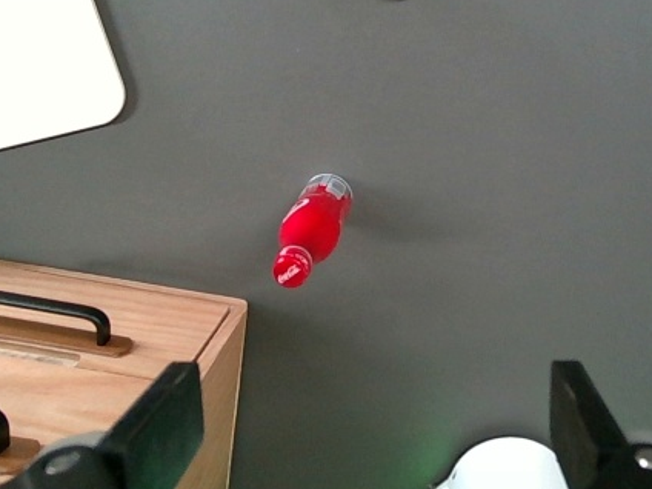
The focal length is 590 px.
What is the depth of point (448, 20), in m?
0.585
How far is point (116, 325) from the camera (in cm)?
56.7
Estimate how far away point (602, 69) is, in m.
0.593
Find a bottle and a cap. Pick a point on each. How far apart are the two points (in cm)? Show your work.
Bottle: at (309, 232), depth: about 48.4 cm
Cap: at (292, 266), depth: about 44.6 cm
Difference in the image plane: about 2.2 cm
Depth difference = 48.4 - 44.6 = 3.8 cm
Total distance = sqrt(difference in the image plane^2 + depth difference^2) = sqrt(2.2^2 + 3.8^2) = 4.4 cm
